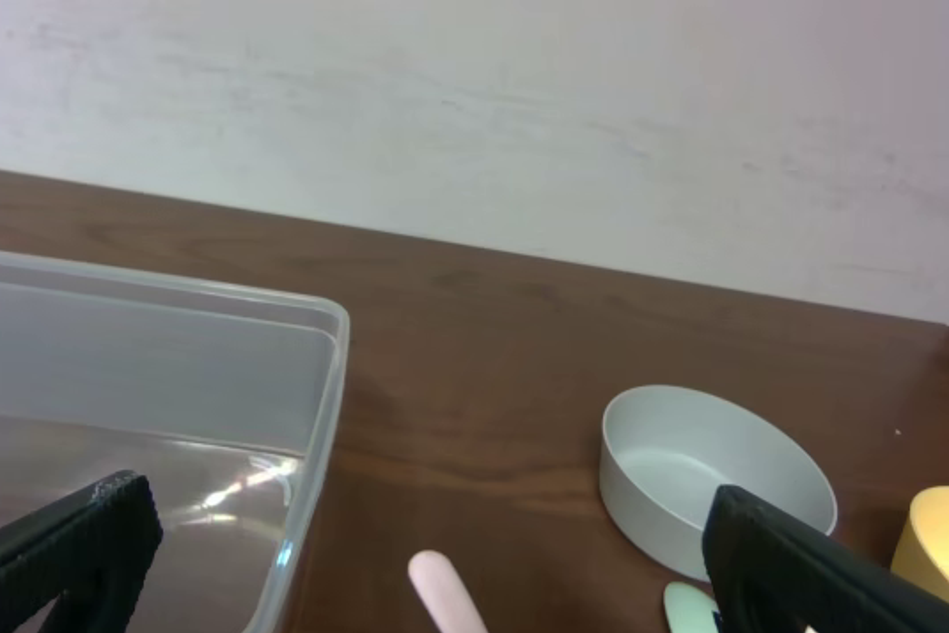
In a left-to-right mirrored copy of this picture, which half holds the container near <689, 444>: left or right? left
The container near <689, 444> should sit in the middle of the final image. Trimming is not allowed, only adding canvas: which side, right or left? right
If you cut the picture in two and binned the half with the yellow cup, which half, left or right, did you bin? right
Would packing the yellow cup away shrink the tally of items left of the gripper in the camera's view? no
